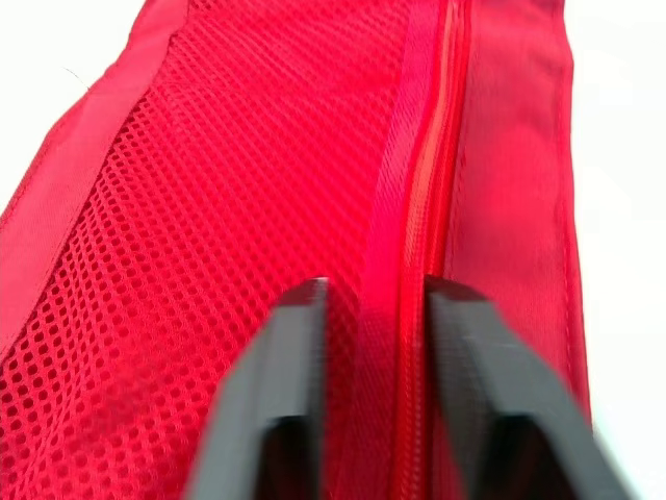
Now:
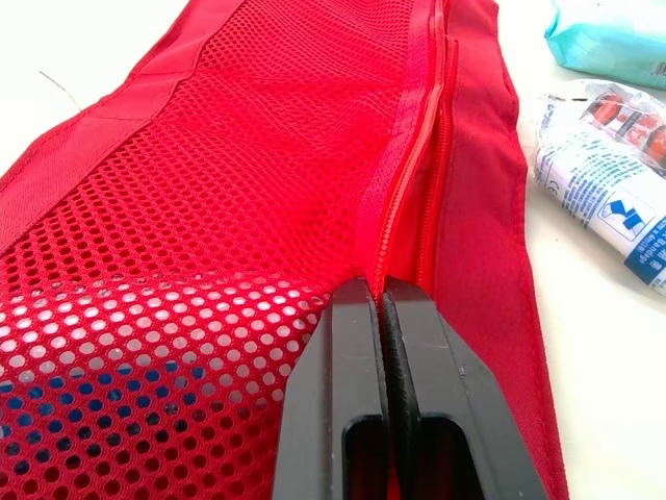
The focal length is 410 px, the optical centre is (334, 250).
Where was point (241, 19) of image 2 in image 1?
out of view
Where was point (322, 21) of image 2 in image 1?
out of view
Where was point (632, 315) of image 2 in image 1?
out of view
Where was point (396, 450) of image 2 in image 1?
on the gripper
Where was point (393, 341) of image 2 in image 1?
on the gripper
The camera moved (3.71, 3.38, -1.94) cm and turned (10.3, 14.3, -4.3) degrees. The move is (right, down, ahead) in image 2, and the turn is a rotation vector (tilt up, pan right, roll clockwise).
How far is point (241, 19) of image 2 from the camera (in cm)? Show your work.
Same point in image 1: out of view, so can't triangulate
Depth by eye ~ 19.1 cm
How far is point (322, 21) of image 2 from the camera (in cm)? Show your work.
Same point in image 1: out of view, so can't triangulate
Depth by eye ~ 18.9 cm
